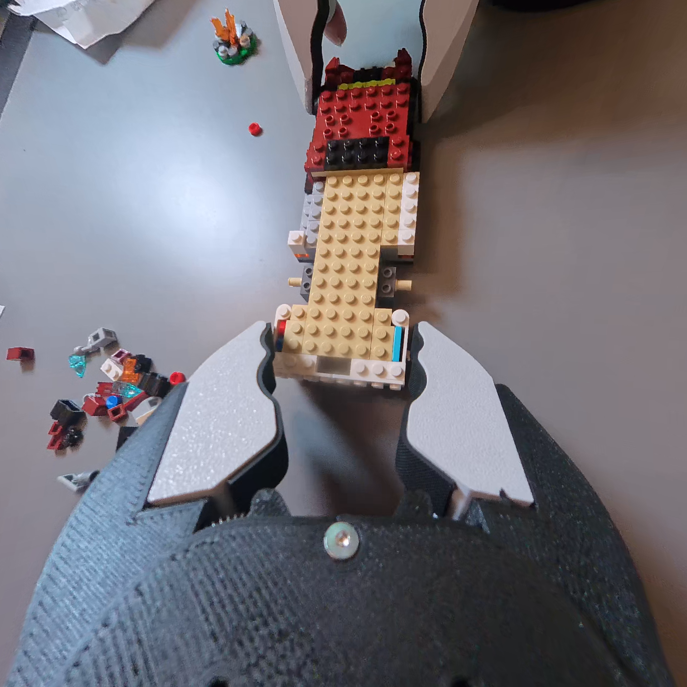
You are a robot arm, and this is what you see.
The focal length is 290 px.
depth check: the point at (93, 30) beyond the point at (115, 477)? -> Yep.
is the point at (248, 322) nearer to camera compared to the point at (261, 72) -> Yep.
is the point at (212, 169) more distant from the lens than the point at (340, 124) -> Yep.
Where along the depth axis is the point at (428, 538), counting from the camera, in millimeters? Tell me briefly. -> 50 millimeters or so.
